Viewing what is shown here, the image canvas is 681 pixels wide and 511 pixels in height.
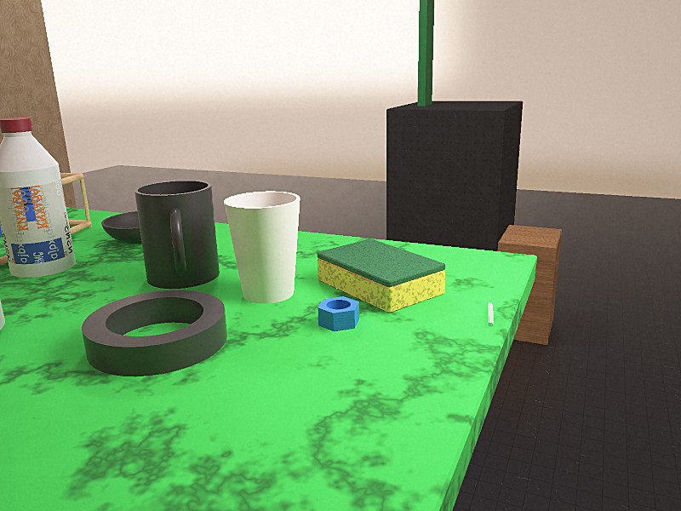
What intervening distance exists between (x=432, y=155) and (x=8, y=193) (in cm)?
235.2

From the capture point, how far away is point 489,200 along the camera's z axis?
107.66 inches

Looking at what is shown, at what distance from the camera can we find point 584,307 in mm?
2455

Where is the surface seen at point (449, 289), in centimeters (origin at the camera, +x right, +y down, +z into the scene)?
(10.8, 3.3, 57.0)

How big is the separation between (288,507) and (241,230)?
0.279 metres

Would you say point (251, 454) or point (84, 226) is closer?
point (251, 454)

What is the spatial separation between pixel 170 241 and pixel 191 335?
0.170m

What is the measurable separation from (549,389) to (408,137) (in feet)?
4.653

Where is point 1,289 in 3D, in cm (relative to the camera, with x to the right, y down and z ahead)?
(-35.0, 3.6, 59.8)

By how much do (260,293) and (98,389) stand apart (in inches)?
6.91

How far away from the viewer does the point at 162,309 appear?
0.507 metres

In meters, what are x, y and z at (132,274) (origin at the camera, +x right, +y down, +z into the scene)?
(-0.227, 0.021, 0.633)

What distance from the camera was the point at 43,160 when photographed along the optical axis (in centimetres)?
61.7

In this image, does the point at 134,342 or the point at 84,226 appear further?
the point at 84,226

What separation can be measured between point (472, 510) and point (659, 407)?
76.7cm

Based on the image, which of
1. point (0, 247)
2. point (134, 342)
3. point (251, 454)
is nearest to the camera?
point (251, 454)

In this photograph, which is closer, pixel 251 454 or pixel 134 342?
pixel 251 454

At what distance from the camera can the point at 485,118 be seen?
263.1 centimetres

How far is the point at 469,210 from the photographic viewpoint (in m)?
2.788

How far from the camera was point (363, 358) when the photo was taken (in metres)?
0.440

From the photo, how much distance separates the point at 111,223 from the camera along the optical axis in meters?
0.762

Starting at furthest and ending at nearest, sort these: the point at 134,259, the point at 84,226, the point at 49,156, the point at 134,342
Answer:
the point at 84,226 → the point at 134,259 → the point at 49,156 → the point at 134,342

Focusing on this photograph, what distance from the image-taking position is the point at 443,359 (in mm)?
436
